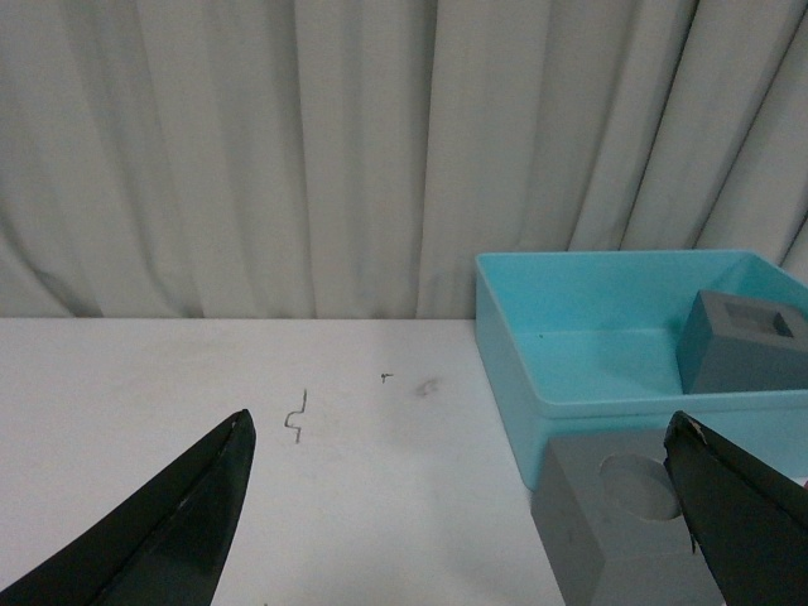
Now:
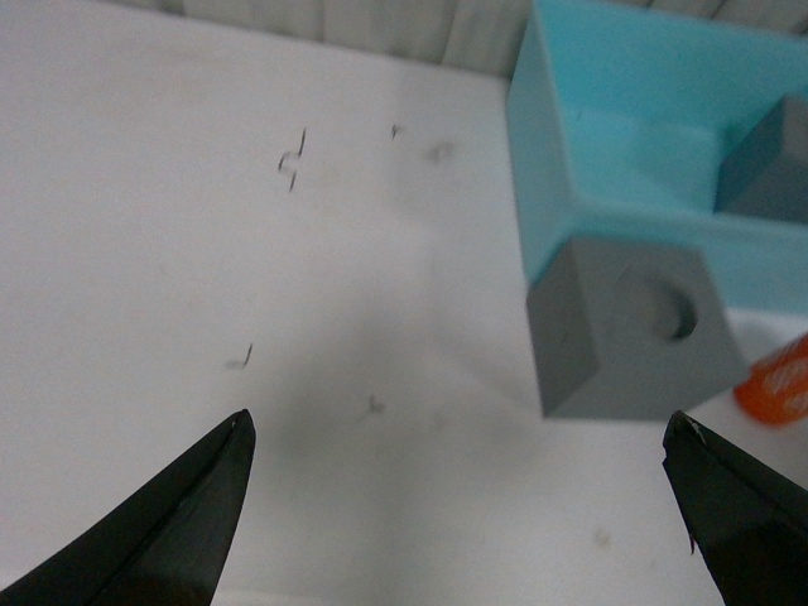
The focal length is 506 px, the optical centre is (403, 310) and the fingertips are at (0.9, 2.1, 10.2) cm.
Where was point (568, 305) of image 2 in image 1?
[564, 504]
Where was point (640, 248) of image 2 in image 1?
[615, 437]
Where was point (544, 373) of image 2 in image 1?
[564, 580]
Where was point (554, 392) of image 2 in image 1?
[577, 599]
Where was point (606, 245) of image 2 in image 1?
[583, 441]
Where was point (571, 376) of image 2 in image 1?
[586, 577]
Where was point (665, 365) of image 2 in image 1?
[671, 547]
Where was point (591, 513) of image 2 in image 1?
out of view
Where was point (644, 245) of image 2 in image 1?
[618, 434]
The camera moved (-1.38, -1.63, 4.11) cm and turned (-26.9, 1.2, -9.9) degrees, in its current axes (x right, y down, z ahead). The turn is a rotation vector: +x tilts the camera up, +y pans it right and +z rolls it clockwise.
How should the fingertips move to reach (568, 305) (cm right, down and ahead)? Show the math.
Match in image 1: (564, 504)
Lens distortion: small
Without the rotation = (564, 504) rotated by (26.9, -1.2, 9.9) degrees = (528, 280)
Shift in x = 528 − 568 = -40 px
Pixels from centre = 528 − 403 = 125 px
Depth = (focal length × move right − pixels from centre × move ahead) ÷ shift = (506 × (-1.38) − 125 × 4.11) ÷ (-40) = (-698.28 − 513.75) ÷ (-40) = -1212.03 ÷ (-40) = 30.3 cm
Right of the camera = (x − centre x) × depth ÷ focal length = (568 − 403) × 30.3 ÷ 506 = 9.9 cm
Down from the camera = (y − centre y) × depth ÷ focal length = (305 − 310) × 30.3 ÷ 506 = -0.3 cm
From the fingertips = (right, down, depth) − fingertips = (9.9, -0.3, 30.3) − (0.9, 2.1, 10.2) = (9.0, -2.4, 20.1) cm
Would the fingertips close on that exact spot? no
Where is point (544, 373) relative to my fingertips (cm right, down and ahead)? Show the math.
Match in image 1: (564, 580)
Lens distortion: small
Without the rotation = (564, 580) rotated by (26.9, -1.2, 9.9) degrees = (510, 340)
Shift in x = 510 − 544 = -34 px
Pixels from centre = 510 − 403 = 107 px
Depth = (focal length × move right − pixels from centre × move ahead) ÷ shift = (506 × (-1.38) − 107 × 4.11) ÷ (-34) = (-698.28 − 439.77) ÷ (-34) = -1138.05 ÷ (-34) = 33.5 cm
Right of the camera = (x − centre x) × depth ÷ focal length = (544 − 403) × 33.5 ÷ 506 = 9.3 cm
Down from the camera = (y − centre y) × depth ÷ focal length = (373 − 310) × 33.5 ÷ 506 = 4.2 cm
From the fingertips = (right, down, depth) − fingertips = (9.3, 4.2, 33.5) − (0.9, 2.1, 10.2) = (8.4, 2.1, 23.3) cm
Would the fingertips close on that exact spot? no
